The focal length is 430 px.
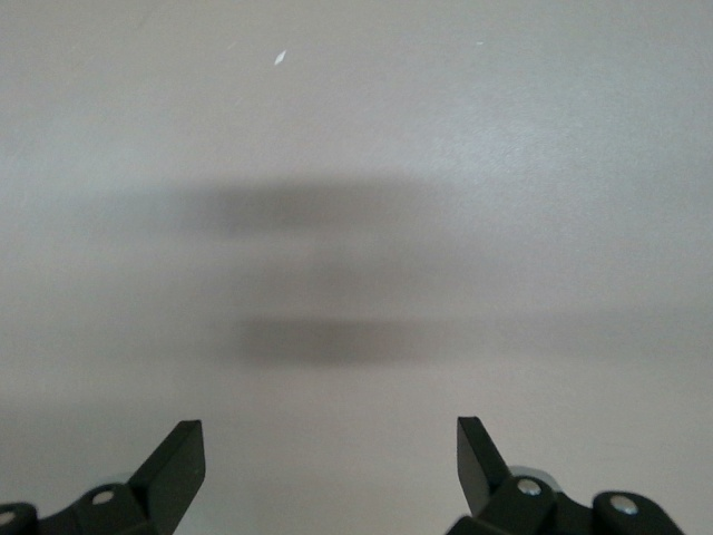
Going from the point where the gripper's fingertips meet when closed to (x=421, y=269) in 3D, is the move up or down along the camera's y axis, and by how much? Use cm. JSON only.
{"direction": "up", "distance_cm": 6.0}

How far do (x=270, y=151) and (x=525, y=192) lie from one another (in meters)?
0.15

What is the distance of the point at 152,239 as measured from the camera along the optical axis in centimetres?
28.0

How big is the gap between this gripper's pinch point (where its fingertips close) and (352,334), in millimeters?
118

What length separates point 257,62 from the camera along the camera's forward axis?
25.2 cm

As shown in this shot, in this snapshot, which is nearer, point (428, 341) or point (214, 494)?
point (428, 341)

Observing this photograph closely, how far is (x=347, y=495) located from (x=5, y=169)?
1.047 ft

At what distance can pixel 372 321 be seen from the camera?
277mm

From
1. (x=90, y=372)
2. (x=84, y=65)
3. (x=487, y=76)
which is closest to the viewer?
(x=487, y=76)

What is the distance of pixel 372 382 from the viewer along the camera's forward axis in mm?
286

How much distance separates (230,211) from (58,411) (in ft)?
0.67

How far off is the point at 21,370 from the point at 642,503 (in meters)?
0.38

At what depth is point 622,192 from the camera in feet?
0.81

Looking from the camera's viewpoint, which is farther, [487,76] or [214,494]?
[214,494]

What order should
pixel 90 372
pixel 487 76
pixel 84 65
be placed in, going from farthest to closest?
pixel 90 372 → pixel 84 65 → pixel 487 76

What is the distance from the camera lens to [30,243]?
28.9cm

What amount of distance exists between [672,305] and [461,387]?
13.5cm

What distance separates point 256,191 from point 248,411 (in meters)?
0.15

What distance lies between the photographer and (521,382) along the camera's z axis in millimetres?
276

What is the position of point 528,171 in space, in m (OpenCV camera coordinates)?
(0.098, -0.057, 0.249)

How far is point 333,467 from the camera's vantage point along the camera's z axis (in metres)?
0.30

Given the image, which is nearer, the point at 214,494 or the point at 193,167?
the point at 193,167

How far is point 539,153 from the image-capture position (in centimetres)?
24.7

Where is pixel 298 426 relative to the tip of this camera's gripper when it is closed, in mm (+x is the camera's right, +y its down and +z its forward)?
(-32, 49, 134)

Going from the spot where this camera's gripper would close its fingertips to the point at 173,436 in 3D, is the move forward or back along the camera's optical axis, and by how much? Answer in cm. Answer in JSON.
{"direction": "back", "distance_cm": 3.0}

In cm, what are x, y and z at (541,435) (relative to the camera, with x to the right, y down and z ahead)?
(12.0, 10.9, 28.2)

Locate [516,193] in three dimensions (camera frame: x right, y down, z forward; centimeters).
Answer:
(9.2, -4.5, 25.3)
